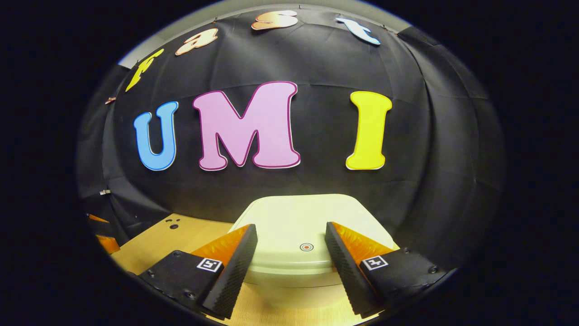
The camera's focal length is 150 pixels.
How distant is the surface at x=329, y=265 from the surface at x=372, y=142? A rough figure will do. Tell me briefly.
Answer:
Approximately 430 millimeters.
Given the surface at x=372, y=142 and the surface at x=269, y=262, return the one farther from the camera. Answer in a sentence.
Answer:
The surface at x=372, y=142 is further away.
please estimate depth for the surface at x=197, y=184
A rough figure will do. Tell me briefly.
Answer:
Approximately 477 millimeters.
